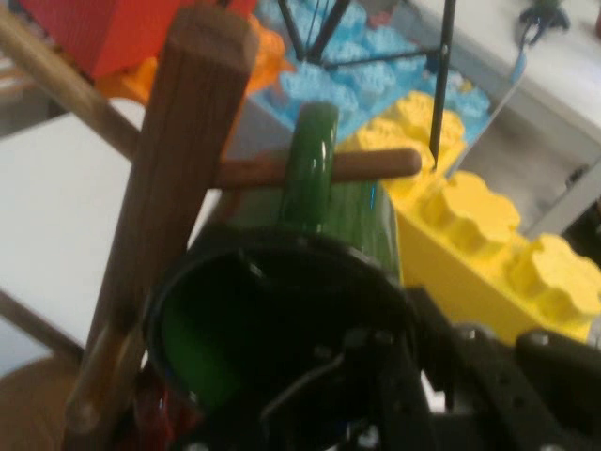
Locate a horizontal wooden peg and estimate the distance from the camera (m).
column 371, row 167, 0.161 m
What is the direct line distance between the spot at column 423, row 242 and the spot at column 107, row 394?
0.719 m
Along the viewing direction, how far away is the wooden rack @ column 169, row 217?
0.173 m
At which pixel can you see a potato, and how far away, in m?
not in this picture
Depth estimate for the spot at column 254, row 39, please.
0.150 m
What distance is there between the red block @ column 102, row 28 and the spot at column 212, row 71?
0.593 m
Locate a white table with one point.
column 56, row 217
